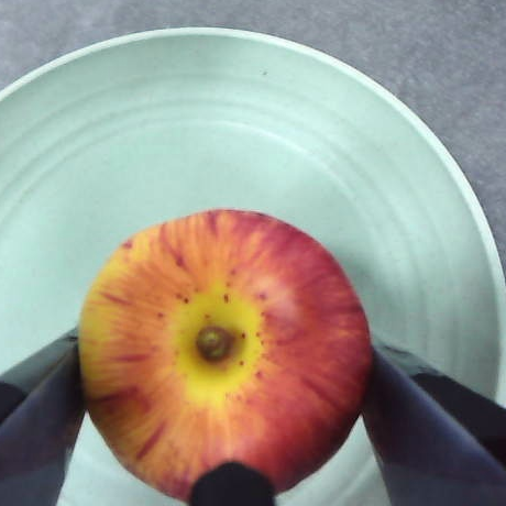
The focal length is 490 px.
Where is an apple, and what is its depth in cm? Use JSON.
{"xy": [227, 349], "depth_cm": 9.8}
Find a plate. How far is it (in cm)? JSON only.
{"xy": [139, 131], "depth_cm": 19.6}
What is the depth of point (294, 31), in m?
0.207
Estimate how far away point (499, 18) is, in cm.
19.7
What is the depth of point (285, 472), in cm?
9.3
